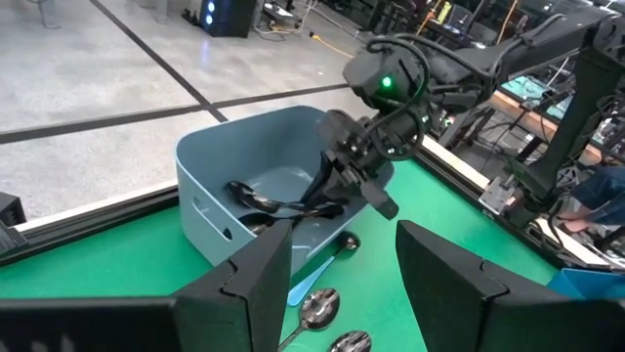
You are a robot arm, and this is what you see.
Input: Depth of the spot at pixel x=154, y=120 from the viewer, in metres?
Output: approx. 1.80 metres
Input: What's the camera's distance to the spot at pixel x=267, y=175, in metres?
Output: approx. 0.51 metres
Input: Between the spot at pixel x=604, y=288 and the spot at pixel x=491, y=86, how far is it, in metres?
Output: approx. 0.48 metres
